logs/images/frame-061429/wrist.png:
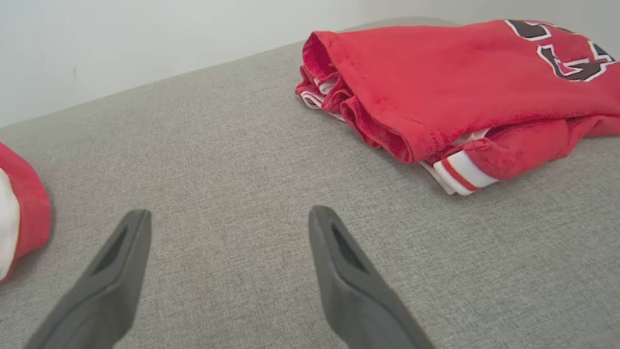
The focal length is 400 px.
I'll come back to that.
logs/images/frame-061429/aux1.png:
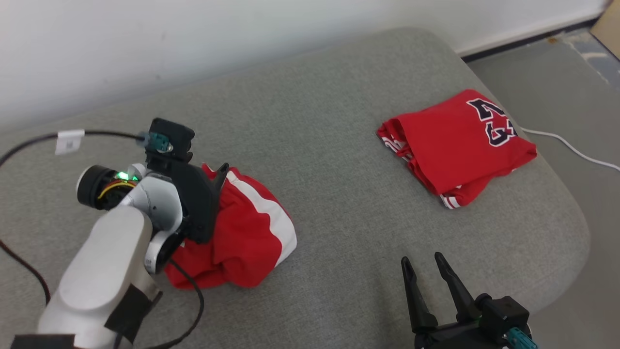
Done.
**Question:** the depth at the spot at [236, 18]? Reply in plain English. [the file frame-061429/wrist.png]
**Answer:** The spot at [236, 18] sits 24.5 inches from the camera.

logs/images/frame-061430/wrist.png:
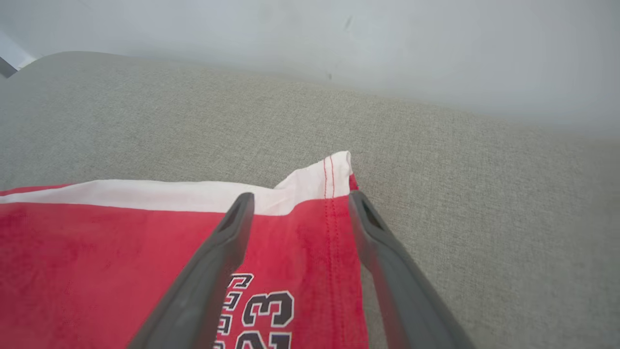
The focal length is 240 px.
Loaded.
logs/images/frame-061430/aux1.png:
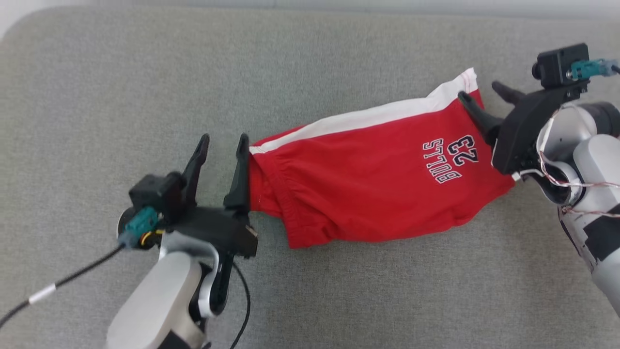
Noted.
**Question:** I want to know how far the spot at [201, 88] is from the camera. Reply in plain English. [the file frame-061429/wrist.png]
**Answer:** Measured from the camera, the spot at [201, 88] is 15.5 inches away.

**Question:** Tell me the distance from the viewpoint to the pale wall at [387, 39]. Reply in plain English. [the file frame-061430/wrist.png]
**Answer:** Seen from the camera, the pale wall at [387, 39] lies at a depth of 12.9 inches.

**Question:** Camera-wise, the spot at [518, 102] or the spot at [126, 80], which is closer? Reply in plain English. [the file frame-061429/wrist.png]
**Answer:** Of the two, the spot at [518, 102] and the spot at [126, 80], the one nearest the camera is the spot at [518, 102].

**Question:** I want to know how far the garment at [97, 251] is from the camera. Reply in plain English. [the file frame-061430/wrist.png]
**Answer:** The distance from the camera to the garment at [97, 251] is 6.7 inches.

